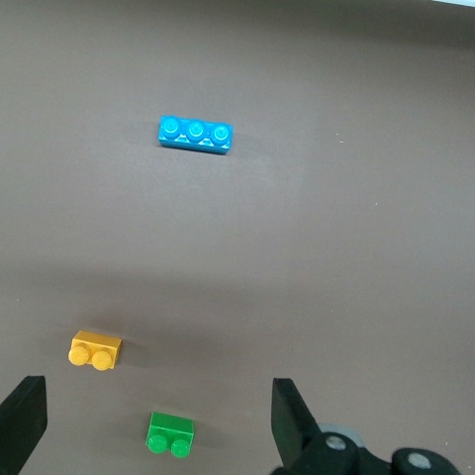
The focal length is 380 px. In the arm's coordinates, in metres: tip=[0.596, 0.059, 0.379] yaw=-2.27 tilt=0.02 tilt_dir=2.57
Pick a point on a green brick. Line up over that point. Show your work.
Green brick: pixel (169, 432)
Where the gripper would land: (177, 256)
Offset right in the image ≈ -0.017 m
Offset up in the image ≈ -0.241 m
Image right, in the arm's axes = (cos(yaw), sin(yaw)) = (cos(-2.27), sin(-2.27)) = (-0.644, -0.765)
Image up, in the arm's axes = (-sin(yaw), cos(yaw)) = (0.765, -0.644)
Move = offset right · image right + offset up · image up = -0.017 · (-0.644, -0.765) + (-0.241) · (0.765, -0.644) = (-0.173, 0.168) m
Goal = tip + move = (0.596, 0.059) + (-0.173, 0.168) = (0.423, 0.227) m
Length of the move = √((-0.173)² + 0.168²) = 0.241 m
Lined up already (within 0.02 m)? 0.241 ≥ 0.02, so no
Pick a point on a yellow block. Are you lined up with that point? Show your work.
Yellow block: pixel (97, 350)
Where the gripper would land: (177, 256)
Offset right in the image ≈ -0.111 m
Offset up in the image ≈ -0.121 m
Image right, in the arm's axes = (cos(yaw), sin(yaw)) = (cos(-2.27), sin(-2.27)) = (-0.644, -0.765)
Image up, in the arm's axes = (-sin(yaw), cos(yaw)) = (0.765, -0.644)
Move = offset right · image right + offset up · image up = -0.111 · (-0.644, -0.765) + (-0.121) · (0.765, -0.644) = (-0.021, 0.163) m
Goal = tip + move = (0.596, 0.059) + (-0.021, 0.163) = (0.575, 0.222) m
Length of the move = √((-0.021)² + 0.163²) = 0.164 m
Lined up (within 0.02 m)? 0.164 ≥ 0.02, so no
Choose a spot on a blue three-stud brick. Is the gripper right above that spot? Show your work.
Blue three-stud brick: pixel (194, 134)
Where the gripper would land: (177, 256)
Offset right in the image ≈ 0.026 m
Offset up in the image ≈ 0.162 m
Image right, in the arm's axes = (cos(yaw), sin(yaw)) = (cos(-2.27), sin(-2.27)) = (-0.644, -0.765)
Image up, in the arm's axes = (-sin(yaw), cos(yaw)) = (0.765, -0.644)
Move = offset right · image right + offset up · image up = 0.026 · (-0.644, -0.765) + 0.162 · (0.765, -0.644) = (0.107, -0.124) m
Goal = tip + move = (0.596, 0.059) + (0.107, -0.124) = (0.703, -0.065) m
Length of the move = √(0.107² + (-0.124)²) = 0.164 m
Lined up (within 0.02 m)? 0.164 ≥ 0.02, so no
